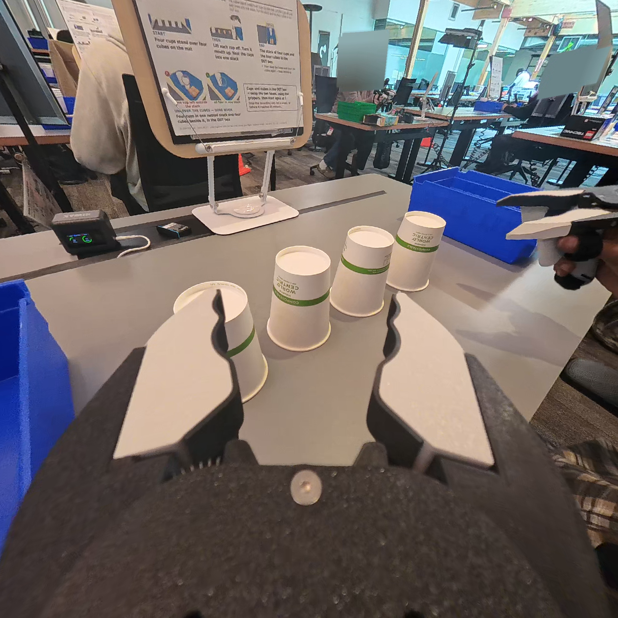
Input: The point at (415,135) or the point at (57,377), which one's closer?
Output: point at (57,377)
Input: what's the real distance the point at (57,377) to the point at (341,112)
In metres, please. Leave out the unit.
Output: 2.87
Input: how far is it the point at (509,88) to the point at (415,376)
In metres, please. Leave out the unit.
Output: 6.06
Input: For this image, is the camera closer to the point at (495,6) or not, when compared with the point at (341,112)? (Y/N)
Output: N
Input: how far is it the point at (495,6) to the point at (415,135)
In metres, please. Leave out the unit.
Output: 5.16
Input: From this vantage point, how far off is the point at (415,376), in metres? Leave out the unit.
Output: 0.08
